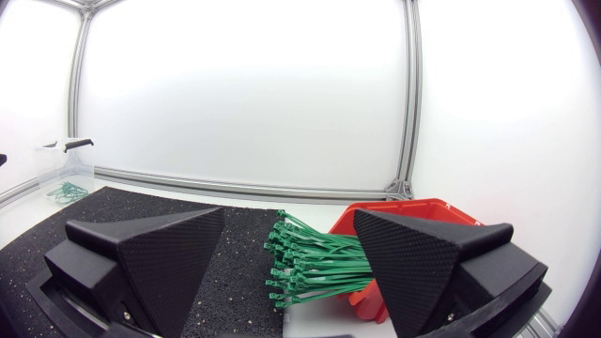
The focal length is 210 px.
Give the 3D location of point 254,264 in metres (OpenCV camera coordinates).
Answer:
(-0.060, 0.173, 0.316)

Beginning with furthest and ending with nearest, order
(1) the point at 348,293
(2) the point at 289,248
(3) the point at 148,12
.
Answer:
(3) the point at 148,12, (2) the point at 289,248, (1) the point at 348,293

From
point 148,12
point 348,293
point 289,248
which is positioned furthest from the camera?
point 148,12

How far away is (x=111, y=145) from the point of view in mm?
610

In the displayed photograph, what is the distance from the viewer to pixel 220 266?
29.7cm

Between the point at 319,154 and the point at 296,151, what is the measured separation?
0.071 meters

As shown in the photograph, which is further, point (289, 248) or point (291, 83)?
point (291, 83)

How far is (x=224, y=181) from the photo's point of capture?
0.634 meters

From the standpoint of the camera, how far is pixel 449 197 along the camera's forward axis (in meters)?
0.414

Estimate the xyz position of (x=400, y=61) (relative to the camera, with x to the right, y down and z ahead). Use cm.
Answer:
(35.1, -31.3, 57.4)

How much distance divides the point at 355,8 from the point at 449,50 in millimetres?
322

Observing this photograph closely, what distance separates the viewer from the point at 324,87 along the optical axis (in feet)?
1.956

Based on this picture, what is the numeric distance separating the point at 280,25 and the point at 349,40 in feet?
0.706

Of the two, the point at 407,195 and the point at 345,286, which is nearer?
the point at 345,286

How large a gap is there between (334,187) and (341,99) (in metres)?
0.271

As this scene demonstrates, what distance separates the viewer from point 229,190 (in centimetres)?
60.5

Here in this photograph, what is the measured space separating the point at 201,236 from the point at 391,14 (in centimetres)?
78.3

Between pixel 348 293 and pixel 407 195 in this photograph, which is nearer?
pixel 348 293

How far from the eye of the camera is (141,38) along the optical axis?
0.533 meters

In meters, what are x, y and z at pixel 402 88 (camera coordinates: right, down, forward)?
(0.354, -0.223, 0.593)

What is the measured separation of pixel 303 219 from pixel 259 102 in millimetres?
347

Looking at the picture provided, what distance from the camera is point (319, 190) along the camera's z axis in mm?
625

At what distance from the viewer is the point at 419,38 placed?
1.675ft
